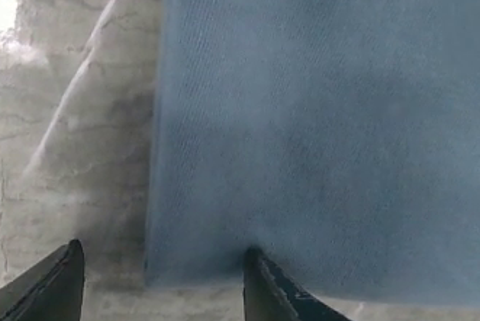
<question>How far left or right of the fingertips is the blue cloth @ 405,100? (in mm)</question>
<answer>56 mm right, roughly.</answer>
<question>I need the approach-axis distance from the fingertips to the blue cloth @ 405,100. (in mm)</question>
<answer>Something like 18 mm.</answer>
